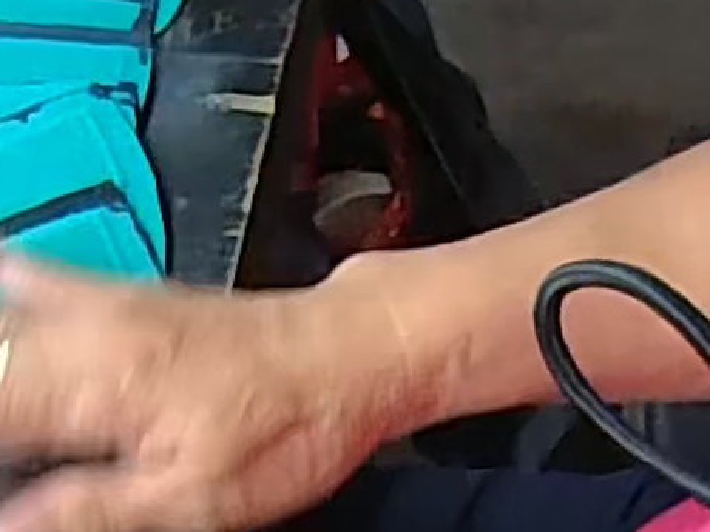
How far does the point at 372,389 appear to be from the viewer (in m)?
0.344

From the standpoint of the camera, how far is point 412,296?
36.3cm

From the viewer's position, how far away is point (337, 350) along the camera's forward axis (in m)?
0.347

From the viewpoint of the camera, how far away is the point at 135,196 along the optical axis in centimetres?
44.3

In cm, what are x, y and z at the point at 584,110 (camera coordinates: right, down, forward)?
(26.8, -18.6, 147.6)

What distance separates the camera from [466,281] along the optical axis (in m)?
0.368

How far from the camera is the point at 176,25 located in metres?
0.510

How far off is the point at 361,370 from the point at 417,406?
21 mm

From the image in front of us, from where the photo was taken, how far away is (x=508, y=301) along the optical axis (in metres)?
0.358

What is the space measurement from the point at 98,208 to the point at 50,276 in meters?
0.058

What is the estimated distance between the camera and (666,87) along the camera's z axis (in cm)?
149.9

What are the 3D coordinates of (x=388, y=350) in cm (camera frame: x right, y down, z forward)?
(0.9, 2.3, 34.9)

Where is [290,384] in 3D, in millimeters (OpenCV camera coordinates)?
(-18, 32, 335)

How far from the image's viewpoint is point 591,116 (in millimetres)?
1472

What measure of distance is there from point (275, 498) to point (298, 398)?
28mm
